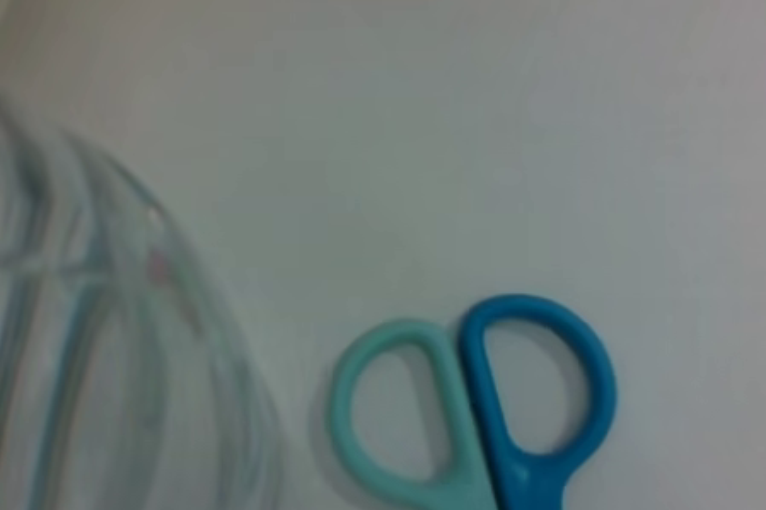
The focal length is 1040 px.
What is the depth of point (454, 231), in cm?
20.6
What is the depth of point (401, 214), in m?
0.207
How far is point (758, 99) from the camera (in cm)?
21.1
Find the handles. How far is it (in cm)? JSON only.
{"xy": [481, 406], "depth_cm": 19.1}
